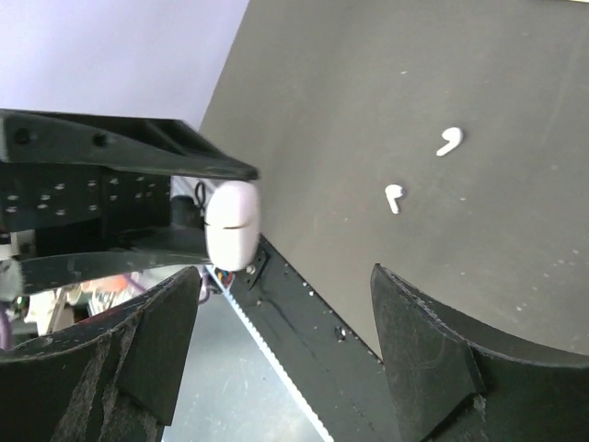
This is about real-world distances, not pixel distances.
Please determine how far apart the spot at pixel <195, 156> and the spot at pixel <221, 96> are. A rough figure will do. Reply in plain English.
The distance separating the spot at pixel <195, 156> and the spot at pixel <221, 96> is roughly 55 cm.
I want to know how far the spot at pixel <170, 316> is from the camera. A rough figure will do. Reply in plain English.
Looking through the camera, the spot at pixel <170, 316> is about 11 cm away.
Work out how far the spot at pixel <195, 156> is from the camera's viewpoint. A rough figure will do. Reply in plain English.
The camera's distance to the spot at pixel <195, 156> comes out to 20 cm.
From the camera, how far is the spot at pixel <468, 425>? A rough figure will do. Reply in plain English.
From where the picture was taken, the spot at pixel <468, 425> is about 7 cm away.
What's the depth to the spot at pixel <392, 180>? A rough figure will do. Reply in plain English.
The scene depth at the spot at pixel <392, 180> is 41 cm.
